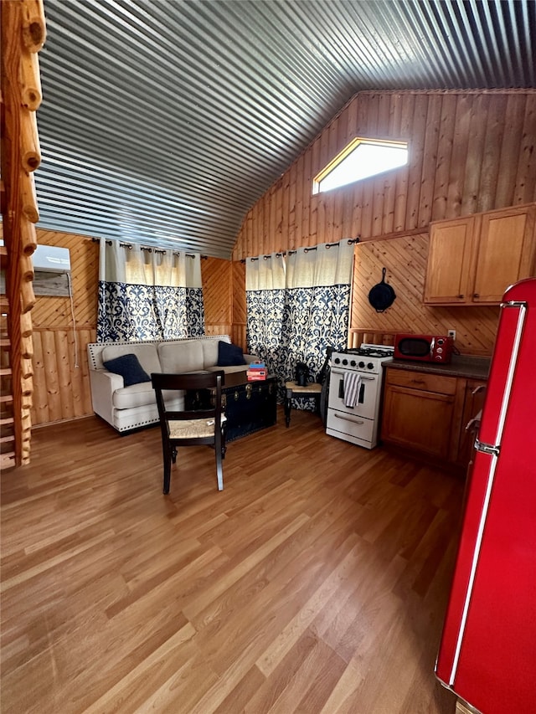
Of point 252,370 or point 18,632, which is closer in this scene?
point 18,632

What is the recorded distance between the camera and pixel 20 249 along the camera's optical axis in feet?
4.23

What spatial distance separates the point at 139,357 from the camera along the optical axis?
13.0ft

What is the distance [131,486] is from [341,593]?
1730 mm

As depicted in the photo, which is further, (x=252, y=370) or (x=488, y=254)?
(x=252, y=370)

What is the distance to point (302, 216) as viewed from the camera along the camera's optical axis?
4188 millimetres

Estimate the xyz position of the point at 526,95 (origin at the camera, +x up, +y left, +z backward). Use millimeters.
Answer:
(2251, -2226, -2490)

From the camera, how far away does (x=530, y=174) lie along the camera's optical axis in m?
2.52

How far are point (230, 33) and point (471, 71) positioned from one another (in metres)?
2.07

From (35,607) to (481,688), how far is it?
1.88 metres

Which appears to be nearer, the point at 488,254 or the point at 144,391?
the point at 488,254

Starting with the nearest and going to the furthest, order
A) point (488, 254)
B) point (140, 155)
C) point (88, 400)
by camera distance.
point (488, 254)
point (140, 155)
point (88, 400)

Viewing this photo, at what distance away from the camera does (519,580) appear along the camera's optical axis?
0.85m

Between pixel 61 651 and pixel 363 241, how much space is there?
4.14m

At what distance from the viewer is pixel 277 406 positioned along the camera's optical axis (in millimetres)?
4488

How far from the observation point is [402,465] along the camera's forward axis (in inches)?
108

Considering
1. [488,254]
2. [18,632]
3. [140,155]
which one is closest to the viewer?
[18,632]

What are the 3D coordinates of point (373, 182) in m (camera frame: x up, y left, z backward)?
(2.10, -1.26, -3.48)

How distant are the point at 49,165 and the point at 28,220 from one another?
2.46 meters

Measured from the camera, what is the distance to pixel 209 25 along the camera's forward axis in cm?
227

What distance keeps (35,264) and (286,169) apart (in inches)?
139

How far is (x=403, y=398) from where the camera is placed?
285cm

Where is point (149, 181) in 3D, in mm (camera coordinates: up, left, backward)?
(2133, 1437, -3506)
